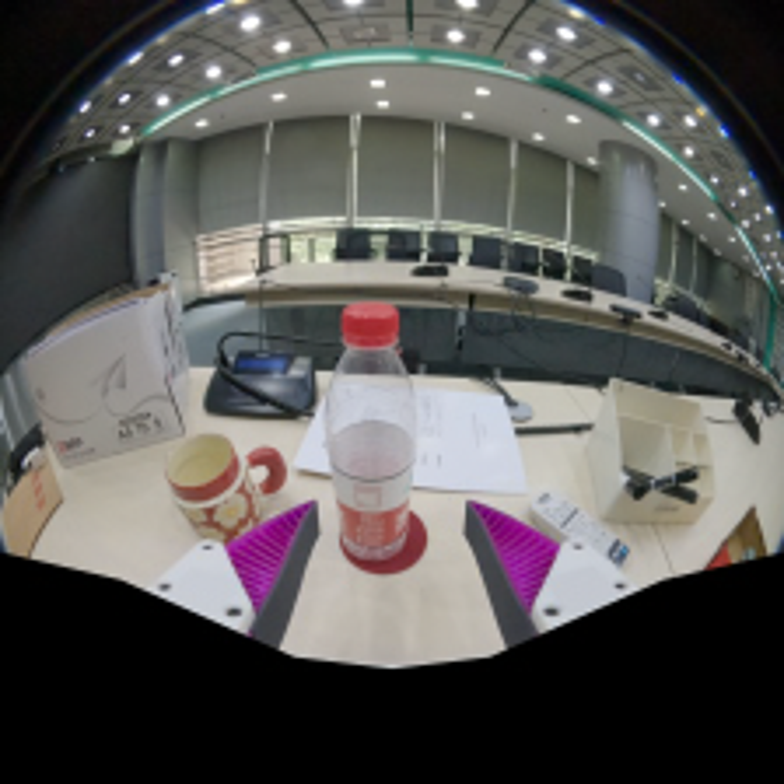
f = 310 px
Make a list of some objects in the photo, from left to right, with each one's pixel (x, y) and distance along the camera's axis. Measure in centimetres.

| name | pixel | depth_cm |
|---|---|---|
| floral ceramic mug | [208, 481] | 21.8 |
| black office chair | [351, 246] | 392.8 |
| clear plastic bottle | [369, 400] | 16.7 |
| black office chair | [404, 246] | 402.4 |
| red round coaster | [414, 537] | 28.6 |
| black office chair | [442, 246] | 412.5 |
| white paper sheet | [463, 439] | 41.2 |
| black office chair | [484, 250] | 383.5 |
| black office chair | [523, 257] | 403.2 |
| white remote control | [554, 512] | 28.1 |
| black office chair | [554, 264] | 440.9 |
| black office chair | [579, 267] | 444.0 |
| black office chair | [603, 278] | 245.6 |

